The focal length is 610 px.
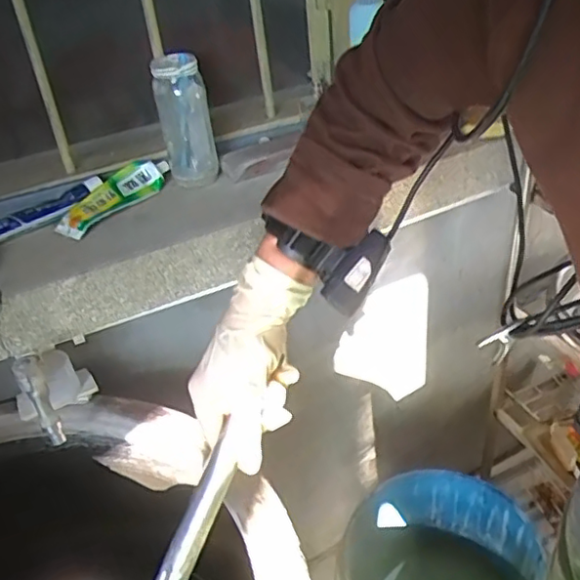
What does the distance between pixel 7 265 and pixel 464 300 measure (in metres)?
0.761

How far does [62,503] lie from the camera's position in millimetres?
797

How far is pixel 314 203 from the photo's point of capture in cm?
44.3

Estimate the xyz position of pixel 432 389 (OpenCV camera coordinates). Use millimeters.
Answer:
(276, 192, 1188)

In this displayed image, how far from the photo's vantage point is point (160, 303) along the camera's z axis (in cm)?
76.8

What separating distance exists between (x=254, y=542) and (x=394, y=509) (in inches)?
20.79

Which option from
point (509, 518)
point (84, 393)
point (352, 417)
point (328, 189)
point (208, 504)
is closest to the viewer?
point (328, 189)

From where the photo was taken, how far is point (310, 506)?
1.205m

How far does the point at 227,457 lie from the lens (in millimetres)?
512

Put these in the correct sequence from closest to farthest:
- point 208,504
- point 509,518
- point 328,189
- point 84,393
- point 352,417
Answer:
point 328,189
point 208,504
point 84,393
point 509,518
point 352,417

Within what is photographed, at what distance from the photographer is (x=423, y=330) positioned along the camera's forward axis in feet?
3.603

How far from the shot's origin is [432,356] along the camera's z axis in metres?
1.149

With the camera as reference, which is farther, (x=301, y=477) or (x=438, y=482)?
(x=301, y=477)

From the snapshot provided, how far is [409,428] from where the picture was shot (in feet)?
3.957

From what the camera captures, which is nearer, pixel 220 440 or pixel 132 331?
pixel 220 440

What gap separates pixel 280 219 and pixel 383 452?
0.847 m

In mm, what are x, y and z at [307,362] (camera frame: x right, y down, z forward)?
(28, 119, 1001)

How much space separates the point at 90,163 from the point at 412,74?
616mm

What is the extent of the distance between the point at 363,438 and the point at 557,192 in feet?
3.099

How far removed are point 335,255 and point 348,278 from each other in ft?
0.074

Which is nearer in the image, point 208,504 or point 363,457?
point 208,504

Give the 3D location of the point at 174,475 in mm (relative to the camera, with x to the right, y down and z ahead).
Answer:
(-145, 232, 767)

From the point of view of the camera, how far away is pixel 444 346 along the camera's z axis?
1149 millimetres
